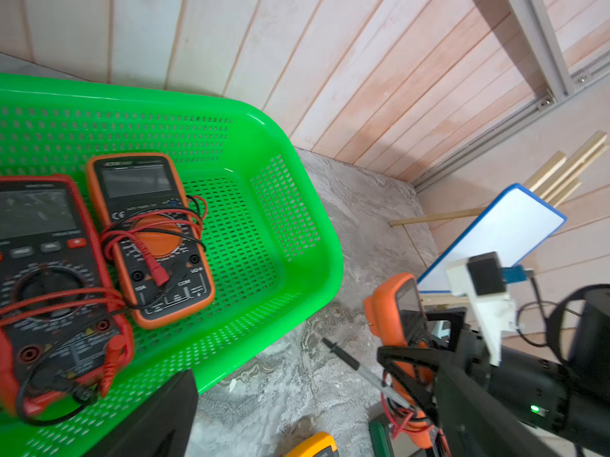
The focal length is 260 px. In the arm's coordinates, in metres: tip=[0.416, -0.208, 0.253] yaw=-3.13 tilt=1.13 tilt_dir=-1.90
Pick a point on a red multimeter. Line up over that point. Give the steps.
Red multimeter: pixel (36, 277)
Where the gripper would land: (179, 394)
Gap right in the picture ~ -0.127 m
Gap up in the picture ~ 0.066 m
Picture right, in the arm's axes = (cos(yaw), sin(yaw)) = (cos(-3.13), sin(-3.13)) = (-1.000, -0.012)
Picture up, in the arm's axes = (-sin(yaw), cos(yaw)) = (0.012, -1.000)
Move = gap right * picture right + gap up * picture up = -0.127 * (-1.000, -0.012) + 0.066 * (0.012, -1.000) = (0.128, -0.064) m
Target = tip + move = (0.416, -0.208) + (0.128, -0.064) = (0.544, -0.272) m
Distance to move = sqrt(0.128**2 + (-0.064)**2) = 0.143 m
Lined up before moving (within 0.02 m)? 0.143 >= 0.02, so no
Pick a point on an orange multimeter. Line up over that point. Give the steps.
Orange multimeter: pixel (150, 237)
Where the gripper would land: (179, 394)
Gap right in the picture ~ -0.069 m
Gap up in the picture ~ 0.122 m
Picture right, in the arm's axes = (cos(yaw), sin(yaw)) = (cos(-3.13), sin(-3.13)) = (-1.000, -0.012)
Picture up, in the arm's axes = (-sin(yaw), cos(yaw)) = (0.012, -1.000)
Move = gap right * picture right + gap up * picture up = -0.069 * (-1.000, -0.012) + 0.122 * (0.012, -1.000) = (0.070, -0.121) m
Target = tip + move = (0.416, -0.208) + (0.070, -0.121) = (0.486, -0.329) m
Distance to move = sqrt(0.070**2 + (-0.121)**2) = 0.140 m
Lined up before moving (within 0.02 m)? 0.140 >= 0.02, so no
